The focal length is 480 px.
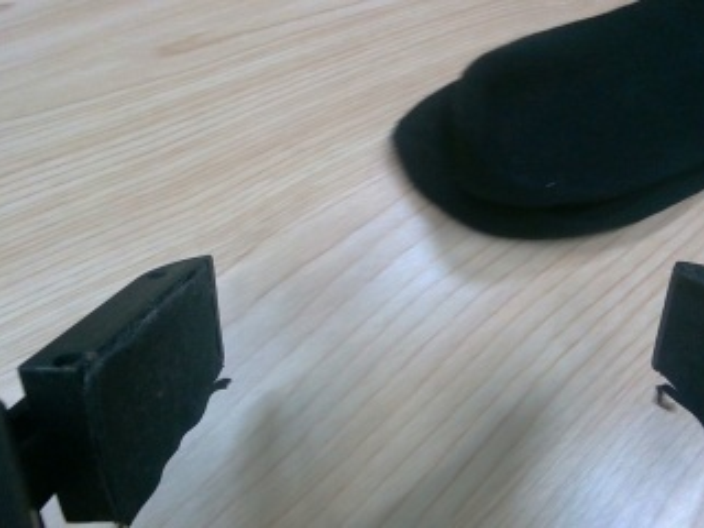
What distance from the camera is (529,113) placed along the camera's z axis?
0.521 ft

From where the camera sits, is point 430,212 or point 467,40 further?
point 467,40

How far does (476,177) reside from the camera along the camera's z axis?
146 mm

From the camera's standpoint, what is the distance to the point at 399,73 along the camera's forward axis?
0.18 metres

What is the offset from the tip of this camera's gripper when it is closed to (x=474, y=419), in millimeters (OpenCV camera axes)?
(11, 31, 4)

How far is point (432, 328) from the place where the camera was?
0.420 feet

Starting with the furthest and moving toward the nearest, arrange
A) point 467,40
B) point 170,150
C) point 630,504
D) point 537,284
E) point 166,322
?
1. point 467,40
2. point 170,150
3. point 537,284
4. point 630,504
5. point 166,322

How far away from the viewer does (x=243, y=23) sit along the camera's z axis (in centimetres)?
19.3

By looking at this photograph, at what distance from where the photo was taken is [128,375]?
0.221 feet

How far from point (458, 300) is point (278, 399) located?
2.16 inches

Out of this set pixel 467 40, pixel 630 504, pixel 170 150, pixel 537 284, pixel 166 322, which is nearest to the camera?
pixel 166 322

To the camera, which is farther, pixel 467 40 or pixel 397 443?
pixel 467 40

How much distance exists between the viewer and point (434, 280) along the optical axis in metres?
0.14

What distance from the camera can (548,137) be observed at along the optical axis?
15.5 cm

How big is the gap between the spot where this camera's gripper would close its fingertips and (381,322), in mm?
22

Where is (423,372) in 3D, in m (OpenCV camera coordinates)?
(0.019, 0.028, 0.122)

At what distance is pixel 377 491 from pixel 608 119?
0.14 metres

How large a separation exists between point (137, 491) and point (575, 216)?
13.2 centimetres

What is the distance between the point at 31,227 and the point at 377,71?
0.406ft

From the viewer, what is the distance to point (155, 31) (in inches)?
7.43

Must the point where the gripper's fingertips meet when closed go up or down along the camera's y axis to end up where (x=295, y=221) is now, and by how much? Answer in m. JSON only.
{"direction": "up", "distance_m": 0.020}

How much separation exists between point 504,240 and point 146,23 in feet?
0.53

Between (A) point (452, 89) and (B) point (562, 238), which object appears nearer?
(B) point (562, 238)

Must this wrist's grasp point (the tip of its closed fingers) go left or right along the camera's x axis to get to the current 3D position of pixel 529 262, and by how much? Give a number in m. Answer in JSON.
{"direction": "right", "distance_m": 0.033}

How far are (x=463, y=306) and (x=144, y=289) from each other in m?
0.08

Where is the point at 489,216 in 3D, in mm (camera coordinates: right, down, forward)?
(43, -15, 147)

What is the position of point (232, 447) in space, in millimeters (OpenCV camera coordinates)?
(-27, 43, 113)
